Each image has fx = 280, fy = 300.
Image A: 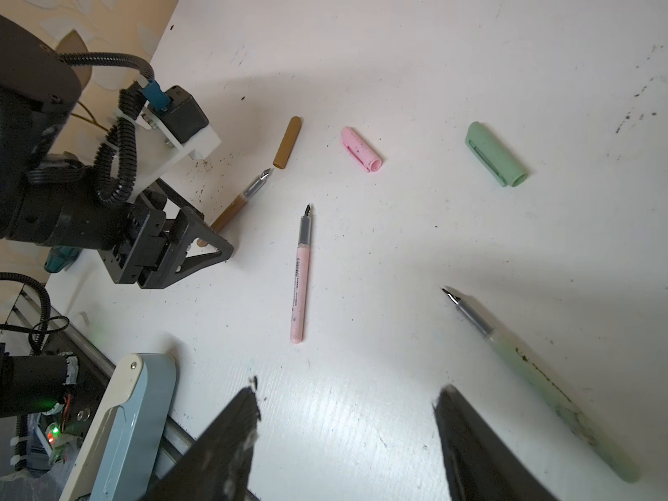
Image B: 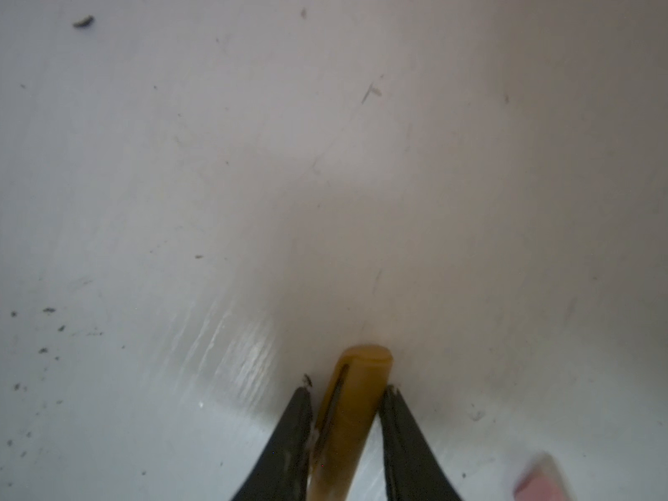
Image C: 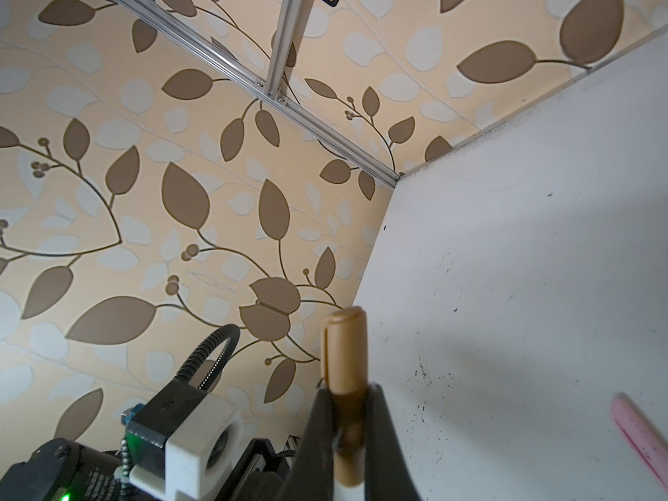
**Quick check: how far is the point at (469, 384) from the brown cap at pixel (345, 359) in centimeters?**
about 32.9 cm

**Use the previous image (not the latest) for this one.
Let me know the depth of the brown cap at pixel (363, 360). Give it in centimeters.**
about 8.9 cm

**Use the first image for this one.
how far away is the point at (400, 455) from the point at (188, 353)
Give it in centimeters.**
about 23.9 cm

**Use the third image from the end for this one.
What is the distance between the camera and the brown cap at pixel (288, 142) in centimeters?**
about 31.7 cm

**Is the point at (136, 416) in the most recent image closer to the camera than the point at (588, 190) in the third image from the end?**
yes

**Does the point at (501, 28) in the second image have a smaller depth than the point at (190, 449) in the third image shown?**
yes

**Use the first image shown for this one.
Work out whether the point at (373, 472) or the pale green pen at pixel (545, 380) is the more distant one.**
the point at (373, 472)

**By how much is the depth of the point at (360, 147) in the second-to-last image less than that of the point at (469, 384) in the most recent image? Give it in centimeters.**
25.6 cm

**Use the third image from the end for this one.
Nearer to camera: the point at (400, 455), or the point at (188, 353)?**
the point at (400, 455)

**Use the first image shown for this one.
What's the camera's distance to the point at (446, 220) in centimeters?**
about 21.6 cm

